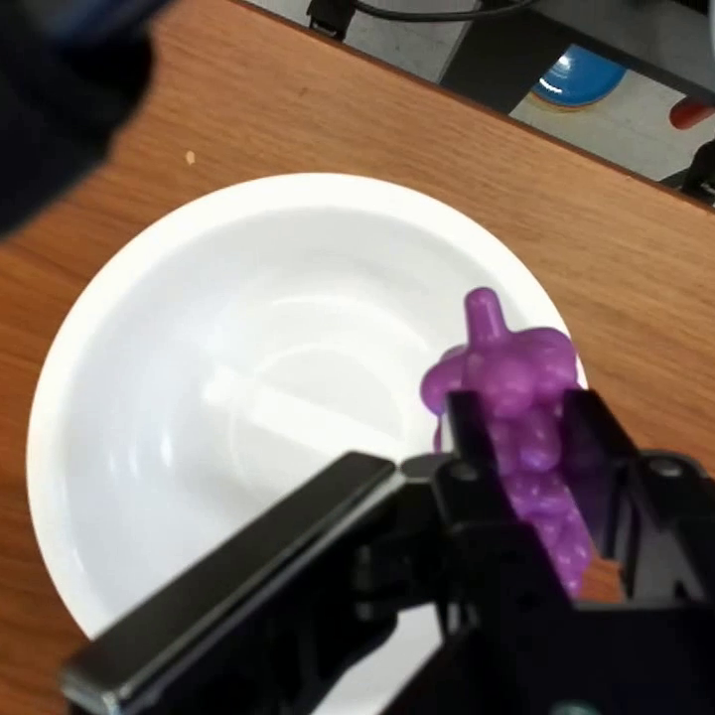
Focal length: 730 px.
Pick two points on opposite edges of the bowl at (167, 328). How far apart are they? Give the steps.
Actual size ≈ 18.4 cm
Edges: (28, 482), (482, 228)
Apparent size = √((482 - 28)² + (482 - 228)²) = 520 px
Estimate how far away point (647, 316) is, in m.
0.36
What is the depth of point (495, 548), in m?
0.10
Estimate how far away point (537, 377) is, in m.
0.17
